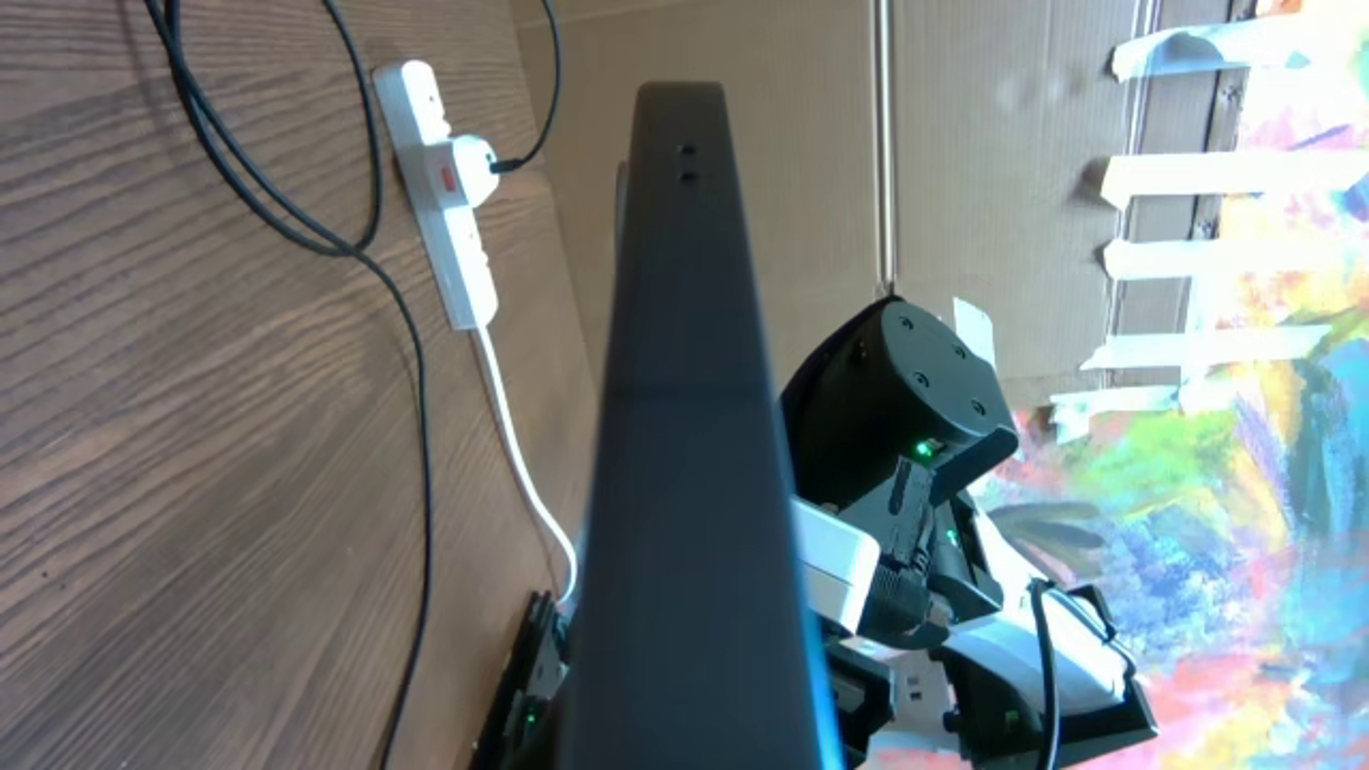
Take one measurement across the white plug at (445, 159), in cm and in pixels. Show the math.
True size ≈ 20.3 cm
Edges: (416, 61), (493, 314)
Size in pixels = √((493 - 416)² + (314 - 61)²) = 264 px
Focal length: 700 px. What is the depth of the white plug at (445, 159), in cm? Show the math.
Depth = focal length × true size / size in pixels = 700 × 20.3 / 264 = 53.8 cm
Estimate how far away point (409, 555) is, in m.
0.47
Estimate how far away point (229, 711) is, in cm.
31.0
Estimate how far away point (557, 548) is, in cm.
78.0
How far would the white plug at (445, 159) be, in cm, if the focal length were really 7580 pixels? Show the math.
Depth = focal length × true size / size in pixels = 7580 × 20.3 / 264 = 582.9 cm
